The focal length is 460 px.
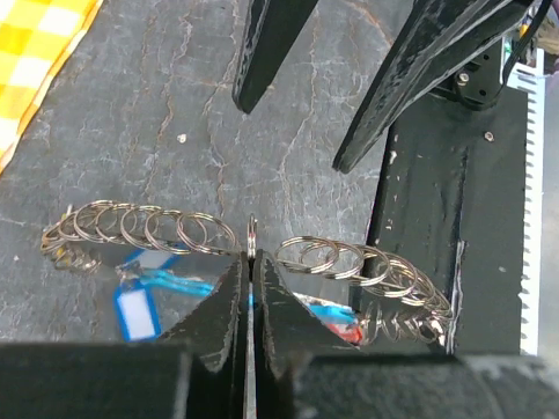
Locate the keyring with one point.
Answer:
(160,229)

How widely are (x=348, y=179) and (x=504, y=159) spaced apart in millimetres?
136

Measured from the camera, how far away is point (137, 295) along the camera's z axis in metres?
0.275

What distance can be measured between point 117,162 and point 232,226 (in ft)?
0.302

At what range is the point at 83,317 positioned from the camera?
273 mm

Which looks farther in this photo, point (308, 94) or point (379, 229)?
point (308, 94)

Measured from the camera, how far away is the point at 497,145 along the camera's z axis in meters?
0.379

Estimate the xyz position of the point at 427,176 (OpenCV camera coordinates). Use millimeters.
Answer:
(115, -26, 357)

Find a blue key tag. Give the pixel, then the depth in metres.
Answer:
(137, 314), 0.270 metres

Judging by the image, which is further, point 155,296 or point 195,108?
point 195,108

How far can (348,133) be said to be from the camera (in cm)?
13.3

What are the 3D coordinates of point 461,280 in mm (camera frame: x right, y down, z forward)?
(129, 51, 329)

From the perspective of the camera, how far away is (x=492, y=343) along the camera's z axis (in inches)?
12.49

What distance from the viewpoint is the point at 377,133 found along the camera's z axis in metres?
0.131

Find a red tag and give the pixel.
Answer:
(346, 331)

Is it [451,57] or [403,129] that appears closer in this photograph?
[451,57]

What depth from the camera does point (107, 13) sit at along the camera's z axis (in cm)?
35.4

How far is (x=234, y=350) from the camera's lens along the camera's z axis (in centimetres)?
7.6

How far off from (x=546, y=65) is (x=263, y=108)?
27.7 cm

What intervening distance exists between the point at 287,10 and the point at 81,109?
23.7 cm
